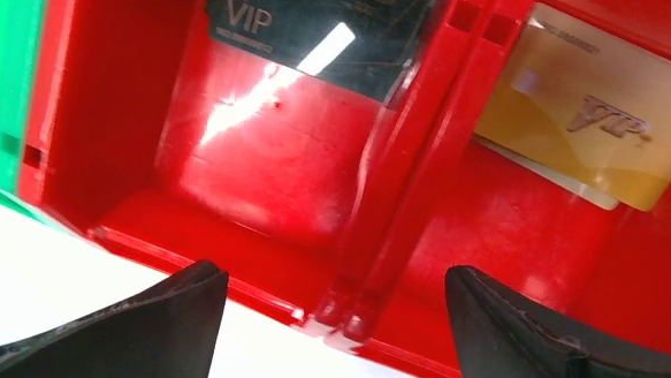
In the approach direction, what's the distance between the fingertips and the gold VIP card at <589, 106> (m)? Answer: ~0.075 m
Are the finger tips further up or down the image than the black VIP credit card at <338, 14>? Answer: Down
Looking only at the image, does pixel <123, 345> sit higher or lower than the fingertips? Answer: Lower
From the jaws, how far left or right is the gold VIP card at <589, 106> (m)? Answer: Right: 0.105 m
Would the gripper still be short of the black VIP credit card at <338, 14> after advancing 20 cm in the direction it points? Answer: No
